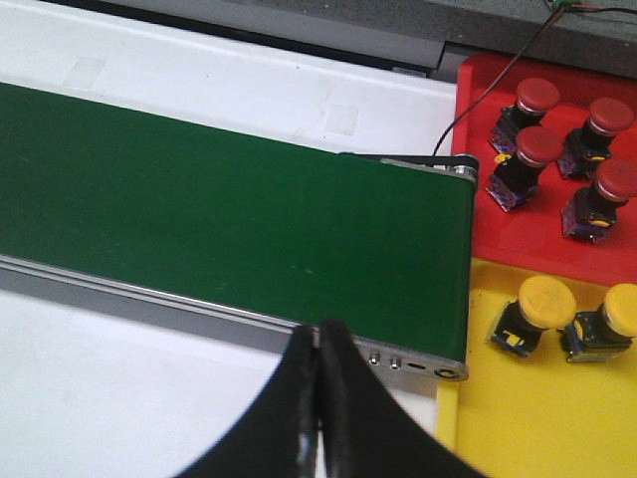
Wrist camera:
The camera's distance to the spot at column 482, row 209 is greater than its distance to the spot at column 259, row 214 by 3.8 inches.
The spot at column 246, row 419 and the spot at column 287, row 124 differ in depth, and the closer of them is the spot at column 246, row 419.
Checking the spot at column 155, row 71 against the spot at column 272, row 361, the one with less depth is the spot at column 272, row 361.
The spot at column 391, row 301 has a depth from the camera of 13.1 inches.
